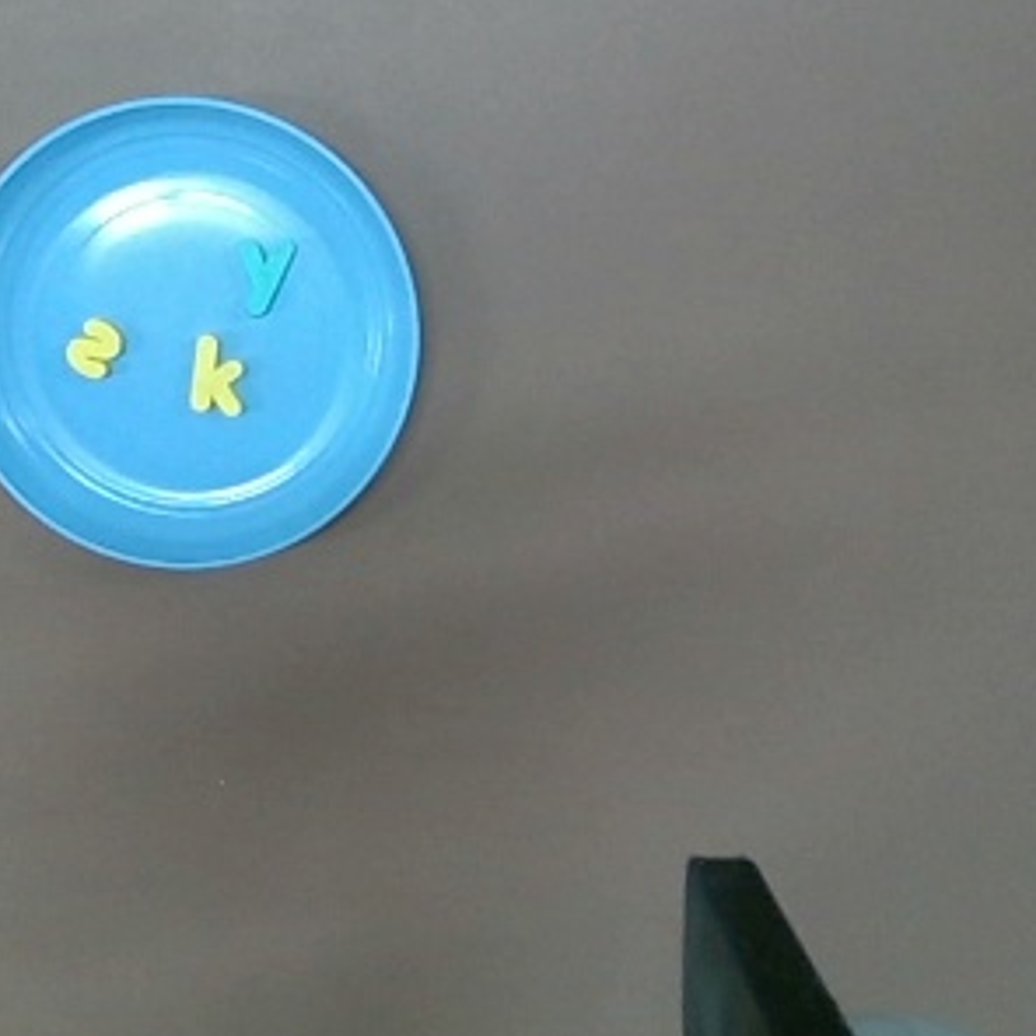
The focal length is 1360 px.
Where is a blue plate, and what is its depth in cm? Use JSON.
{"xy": [180, 299], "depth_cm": 57.8}
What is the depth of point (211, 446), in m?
0.59
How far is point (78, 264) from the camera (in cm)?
57.6
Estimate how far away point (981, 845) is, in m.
0.62
